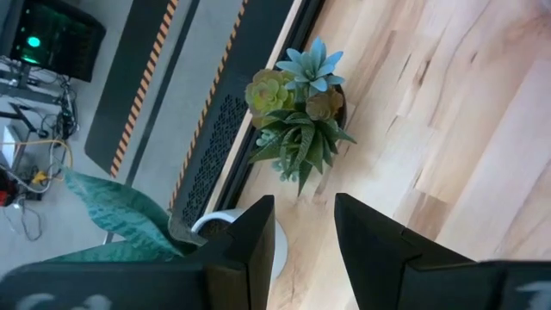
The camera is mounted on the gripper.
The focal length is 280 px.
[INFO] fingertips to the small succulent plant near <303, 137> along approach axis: 13 centimetres
